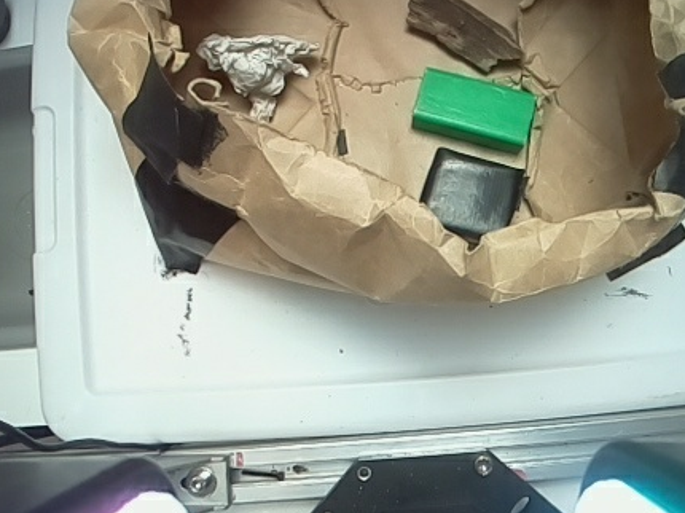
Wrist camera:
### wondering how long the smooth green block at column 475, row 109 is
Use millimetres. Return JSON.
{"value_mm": 60}

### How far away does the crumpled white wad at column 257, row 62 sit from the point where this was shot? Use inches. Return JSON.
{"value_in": 10.4}

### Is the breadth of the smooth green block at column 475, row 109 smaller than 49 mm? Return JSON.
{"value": true}

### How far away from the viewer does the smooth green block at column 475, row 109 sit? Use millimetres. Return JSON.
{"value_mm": 271}

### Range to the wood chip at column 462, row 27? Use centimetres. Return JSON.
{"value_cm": 27.6}

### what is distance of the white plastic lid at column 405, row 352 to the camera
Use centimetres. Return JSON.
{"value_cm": 28.5}

